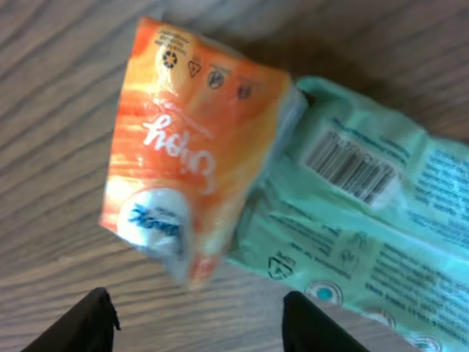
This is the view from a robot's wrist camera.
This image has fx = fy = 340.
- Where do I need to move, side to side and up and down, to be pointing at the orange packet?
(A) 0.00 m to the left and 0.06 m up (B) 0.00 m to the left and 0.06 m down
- (A) 0.00 m to the left and 0.06 m up
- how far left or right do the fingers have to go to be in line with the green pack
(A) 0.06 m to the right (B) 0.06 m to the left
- (A) 0.06 m to the right
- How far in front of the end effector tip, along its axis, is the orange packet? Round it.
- 0.02 m
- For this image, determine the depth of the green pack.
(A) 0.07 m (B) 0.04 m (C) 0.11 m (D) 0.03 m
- (C) 0.11 m
